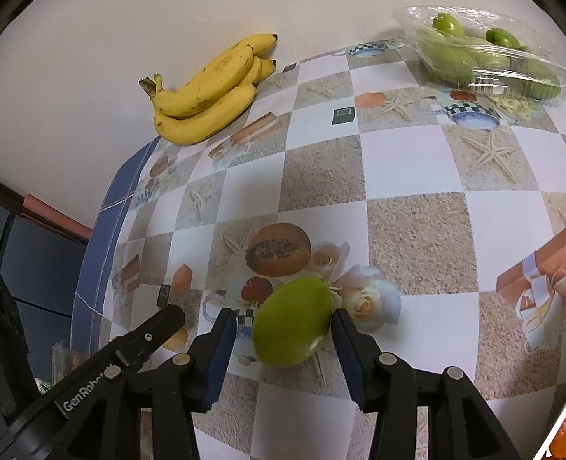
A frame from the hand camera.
Query: depth of the spot at (409, 186)
A) 4.0 centimetres
B) 13.7 centimetres
C) 7.4 centimetres
D) 2.1 centimetres
Result: B
Query: how far away is the spot at (210, 58) from the spot at (192, 238)
A) 10.2 centimetres
B) 28.8 centimetres
C) 17.1 centimetres
D) 48.3 centimetres
Result: B
Query: Tell me how much more distant the spot at (323, 128) is than the spot at (237, 376).
A) 9.9 centimetres
B) 18.5 centimetres
C) 34.5 centimetres
D) 5.3 centimetres
Result: D
Query: From the camera, how far is the spot at (381, 209)?
A) 2.1 centimetres
B) 3.9 centimetres
C) 14.2 centimetres
D) 7.5 centimetres
Result: C
Query: Say the depth of the spot at (192, 238).
A) 22.4 centimetres
B) 14.7 centimetres
Result: A
Query: For the spot at (131, 186) and the spot at (210, 58), which is farther from the camera?
A) the spot at (210, 58)
B) the spot at (131, 186)
Result: B
